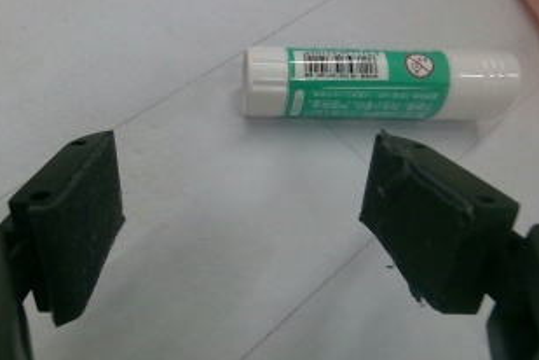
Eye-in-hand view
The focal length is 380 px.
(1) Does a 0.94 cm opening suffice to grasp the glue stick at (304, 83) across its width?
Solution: No.
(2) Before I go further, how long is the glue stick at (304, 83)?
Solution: 9.7 cm.
